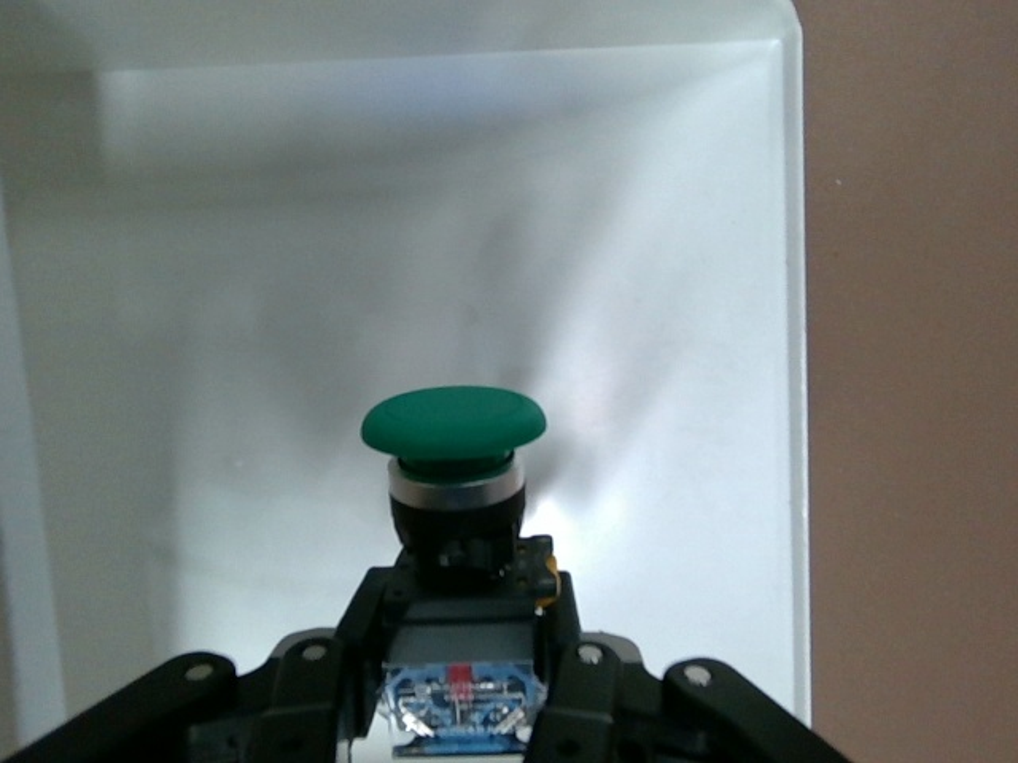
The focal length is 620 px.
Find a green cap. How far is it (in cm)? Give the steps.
Pixel: (442, 429)
Edge pixels: (361, 431), (543, 431)
Span in the image = 543 - 361 = 182 px
Real span: about 3.8 cm
Depth = focal length * real span / span in the image = 620 * 3.8 / 182 = 12.9 cm
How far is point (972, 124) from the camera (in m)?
0.230
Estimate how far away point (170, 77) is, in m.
0.200
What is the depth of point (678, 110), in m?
0.206
